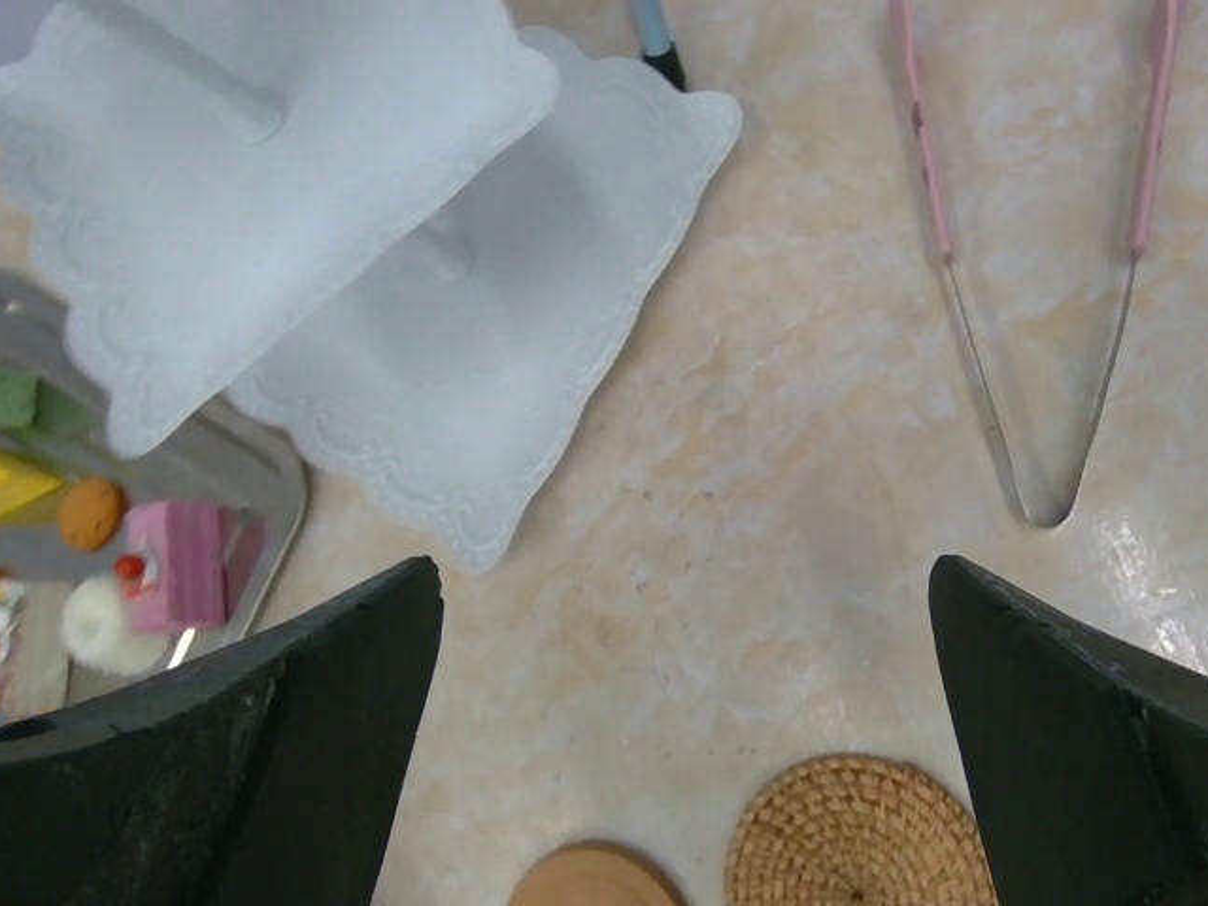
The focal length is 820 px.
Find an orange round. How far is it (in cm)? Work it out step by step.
Pixel: (97, 499)
Endpoints: (75, 547), (105, 480)
Size in pixels = √((105 - 75)² + (547 - 480)²) = 73 px
Actual size ≈ 4.2 cm
Depth = focal length · actual size / size in pixels = 820 · 4.2 / 73 = 47.2 cm
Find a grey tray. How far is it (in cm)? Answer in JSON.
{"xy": [225, 463], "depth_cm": 45.1}
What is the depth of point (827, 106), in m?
0.376
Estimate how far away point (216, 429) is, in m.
0.456
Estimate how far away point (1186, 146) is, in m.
0.325
